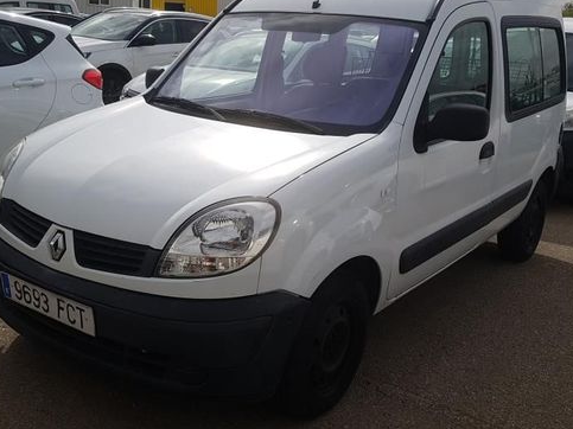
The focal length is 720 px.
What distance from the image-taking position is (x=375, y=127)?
3113 mm

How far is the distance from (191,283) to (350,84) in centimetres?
137

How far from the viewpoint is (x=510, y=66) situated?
14.0ft

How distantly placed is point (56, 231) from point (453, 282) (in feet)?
9.77

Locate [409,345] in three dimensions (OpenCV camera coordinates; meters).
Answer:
(0.65, 0.69, 3.83)

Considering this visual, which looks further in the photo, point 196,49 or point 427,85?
point 196,49

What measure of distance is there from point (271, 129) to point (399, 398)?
4.35ft

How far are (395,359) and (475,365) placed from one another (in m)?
0.40

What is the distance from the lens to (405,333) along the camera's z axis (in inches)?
156

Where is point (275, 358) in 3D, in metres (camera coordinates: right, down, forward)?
(-0.04, 0.51, 2.57)

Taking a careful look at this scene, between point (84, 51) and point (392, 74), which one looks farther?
point (84, 51)

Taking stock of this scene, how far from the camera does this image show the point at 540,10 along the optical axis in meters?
4.86

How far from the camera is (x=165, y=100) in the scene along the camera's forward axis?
12.2 ft

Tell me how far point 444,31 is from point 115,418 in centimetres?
230

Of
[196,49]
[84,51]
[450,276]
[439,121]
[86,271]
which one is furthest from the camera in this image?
[84,51]

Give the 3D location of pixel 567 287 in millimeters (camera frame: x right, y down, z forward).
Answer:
(1906, 494, 4974)

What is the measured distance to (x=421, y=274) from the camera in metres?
3.56

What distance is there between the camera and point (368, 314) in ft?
10.2

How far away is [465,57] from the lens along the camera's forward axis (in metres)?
3.76

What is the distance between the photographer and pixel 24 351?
11.0 feet

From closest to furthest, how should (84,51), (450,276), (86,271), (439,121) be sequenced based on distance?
(86,271)
(439,121)
(450,276)
(84,51)

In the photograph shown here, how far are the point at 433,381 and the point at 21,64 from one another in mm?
3795

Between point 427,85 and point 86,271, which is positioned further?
point 427,85
